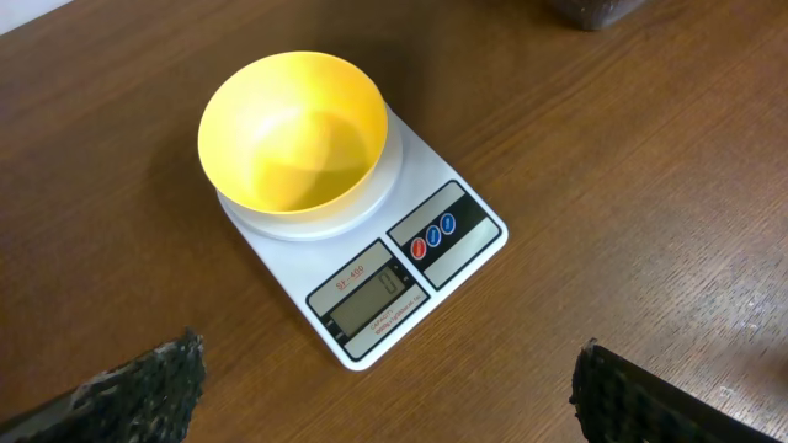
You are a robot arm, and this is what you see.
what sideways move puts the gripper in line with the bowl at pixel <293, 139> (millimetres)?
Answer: Left 75 mm
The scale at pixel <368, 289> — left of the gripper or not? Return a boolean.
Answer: True
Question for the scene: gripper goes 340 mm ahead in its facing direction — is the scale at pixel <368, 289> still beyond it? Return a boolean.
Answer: False
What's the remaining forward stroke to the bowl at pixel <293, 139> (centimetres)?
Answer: 22.3 cm
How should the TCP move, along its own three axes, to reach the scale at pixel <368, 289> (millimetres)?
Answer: Left 18 mm; down 91 mm; forward 157 mm
